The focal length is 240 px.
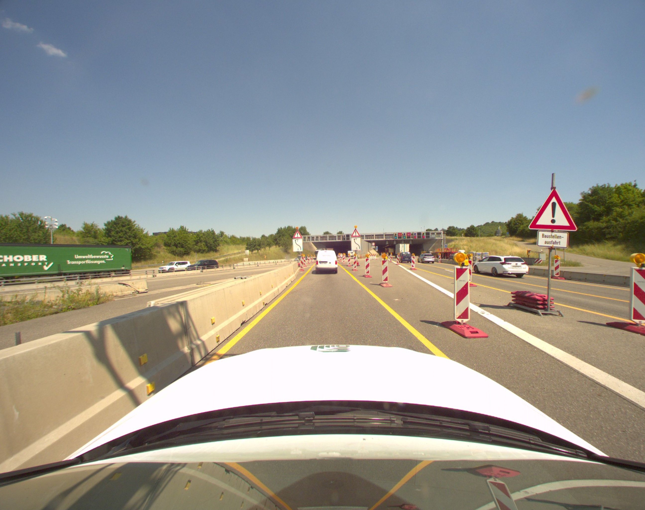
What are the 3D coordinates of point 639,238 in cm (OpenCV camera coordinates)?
(4764, -221, 3683)

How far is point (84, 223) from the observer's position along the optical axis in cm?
4663

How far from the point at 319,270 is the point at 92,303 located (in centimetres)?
1214

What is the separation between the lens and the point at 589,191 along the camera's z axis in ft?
157

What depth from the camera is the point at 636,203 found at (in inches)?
1750

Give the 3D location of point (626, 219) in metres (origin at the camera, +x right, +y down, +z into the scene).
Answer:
(50.66, -5.73, 40.82)

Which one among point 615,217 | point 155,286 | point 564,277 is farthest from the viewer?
point 615,217

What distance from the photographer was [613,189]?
45327 mm

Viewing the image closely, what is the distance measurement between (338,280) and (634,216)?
55770 millimetres

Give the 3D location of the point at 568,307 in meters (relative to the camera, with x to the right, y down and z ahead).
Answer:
(6.94, 1.54, 6.95)

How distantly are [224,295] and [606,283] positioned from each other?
62.7 feet

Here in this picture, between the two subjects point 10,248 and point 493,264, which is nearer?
point 493,264

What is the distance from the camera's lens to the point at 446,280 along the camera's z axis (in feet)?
45.3

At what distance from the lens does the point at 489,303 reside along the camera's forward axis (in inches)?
290

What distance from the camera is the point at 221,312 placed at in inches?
179

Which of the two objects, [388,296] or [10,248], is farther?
[10,248]

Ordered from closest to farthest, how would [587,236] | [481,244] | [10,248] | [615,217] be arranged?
[10,248]
[615,217]
[587,236]
[481,244]

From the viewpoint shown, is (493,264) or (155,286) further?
(493,264)

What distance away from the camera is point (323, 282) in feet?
43.7

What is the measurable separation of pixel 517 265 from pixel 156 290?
67.1ft

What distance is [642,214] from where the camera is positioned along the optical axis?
37335 mm

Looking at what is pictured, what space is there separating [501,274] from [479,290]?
7.93 m

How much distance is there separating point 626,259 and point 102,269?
67.2 metres
